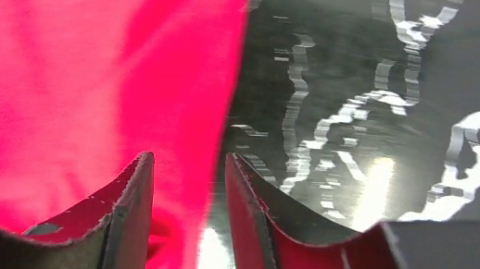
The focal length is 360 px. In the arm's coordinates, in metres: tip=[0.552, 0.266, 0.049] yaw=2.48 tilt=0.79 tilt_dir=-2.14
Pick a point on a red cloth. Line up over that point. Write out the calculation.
Red cloth: at (69, 20)
Spot straight below the gripper: (194, 151)
Error right in the image ≈ -0.058 m
Error up in the image ≈ 0.061 m
Image right, in the arm's axes = (cos(yaw), sin(yaw)) = (cos(2.48), sin(2.48)) = (-0.789, 0.614)
Image up, in the arm's axes = (-sin(yaw), cos(yaw)) = (-0.614, -0.789)
Move = error right × image right + error up × image up = -0.058 × (-0.789, 0.614) + 0.061 × (-0.614, -0.789) = (0.008, -0.084) m
New position = tip + move = (0.552, 0.266) + (0.008, -0.084) = (0.560, 0.182) m
Length of the move = √(0.008² + (-0.084)²) = 0.084 m
Lined up to begin with (within 0.02 m)? 0.084 ≥ 0.02, so no
